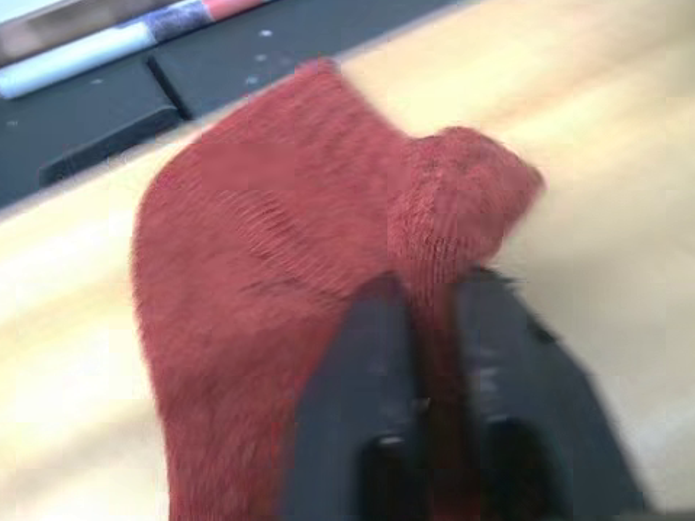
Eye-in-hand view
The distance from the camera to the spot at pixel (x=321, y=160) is 12.9 centimeters.
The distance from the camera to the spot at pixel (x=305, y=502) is 6.3 centimeters.
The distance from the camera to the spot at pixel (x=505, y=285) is 8.7 centimeters.
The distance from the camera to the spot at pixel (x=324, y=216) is 11.9 centimeters.
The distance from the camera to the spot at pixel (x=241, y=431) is 9.7 centimeters.
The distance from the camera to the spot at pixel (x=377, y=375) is 7.3 centimeters.
